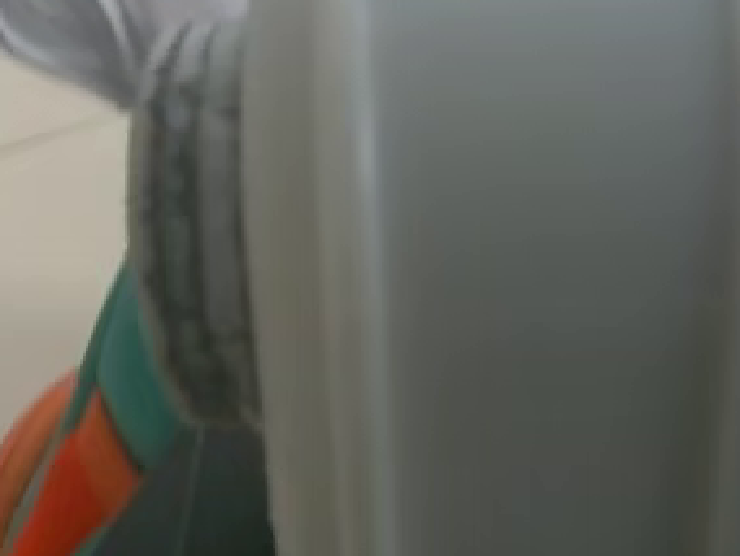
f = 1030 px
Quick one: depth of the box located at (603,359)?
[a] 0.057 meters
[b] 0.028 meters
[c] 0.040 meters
a
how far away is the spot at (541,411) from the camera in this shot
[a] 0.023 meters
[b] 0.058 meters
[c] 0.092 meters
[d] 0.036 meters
b
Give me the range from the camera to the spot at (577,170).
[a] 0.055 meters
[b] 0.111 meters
a
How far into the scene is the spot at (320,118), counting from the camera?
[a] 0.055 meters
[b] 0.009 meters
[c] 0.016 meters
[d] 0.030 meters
a
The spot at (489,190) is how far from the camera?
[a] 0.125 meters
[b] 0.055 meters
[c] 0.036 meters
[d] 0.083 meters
b
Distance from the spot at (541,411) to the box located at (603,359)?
0.005 meters.
